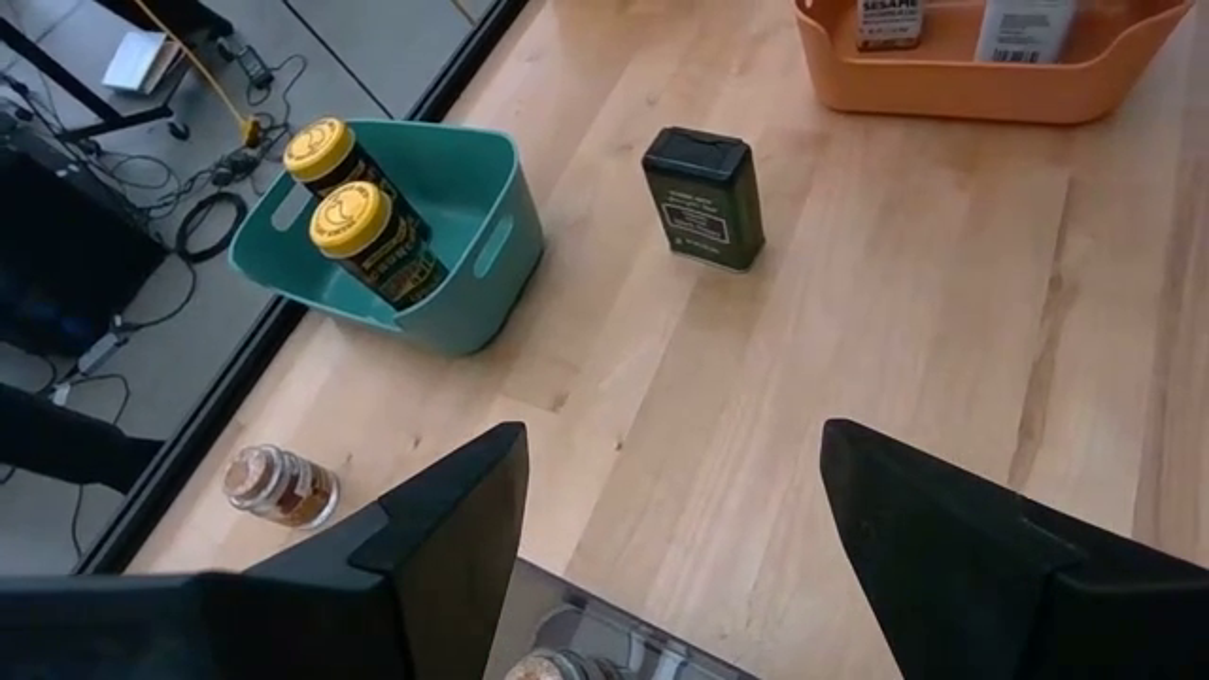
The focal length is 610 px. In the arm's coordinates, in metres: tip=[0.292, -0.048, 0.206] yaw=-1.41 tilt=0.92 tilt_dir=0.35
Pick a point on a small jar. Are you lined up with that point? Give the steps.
Small jar: at (278, 488)
Spot straight below the gripper: (743, 616)
Error right in the picture ≈ -0.259 m
Error up in the picture ≈ 0.072 m
Picture right, in the arm's axes = (cos(yaw), sin(yaw)) = (cos(-1.41), sin(-1.41)) = (0.160, -0.987)
Picture up, in the arm's axes = (-sin(yaw), cos(yaw)) = (0.987, 0.160)
Move = error right × picture right + error up × picture up = -0.259 × (0.160, -0.987) + 0.072 × (0.987, 0.160) = (0.030, 0.267) m
New position = tip + move = (0.292, -0.048) + (0.030, 0.267) = (0.322, 0.219) m
Length of the move = √(0.030² + 0.267²) = 0.269 m
Lined up (within 0.02 m)? 0.269 ≥ 0.02, so no
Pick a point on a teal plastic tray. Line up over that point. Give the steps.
Teal plastic tray: at (450, 167)
Spot straight below the gripper: (743, 616)
Error right in the picture ≈ -0.176 m
Error up in the picture ≈ 0.304 m
Picture right, in the arm's axes = (cos(yaw), sin(yaw)) = (cos(-1.41), sin(-1.41)) = (0.160, -0.987)
Picture up, in the arm's axes = (-sin(yaw), cos(yaw)) = (0.987, 0.160)
Move = error right × picture right + error up × picture up = -0.176 × (0.160, -0.987) + 0.304 × (0.987, 0.160) = (0.272, 0.222) m
New position = tip + move = (0.292, -0.048) + (0.272, 0.222) = (0.564, 0.174) m
Length of the move = √(0.272² + 0.222²) = 0.351 m
Lined up before the move (within 0.02 m)? 0.351 ≥ 0.02, so no
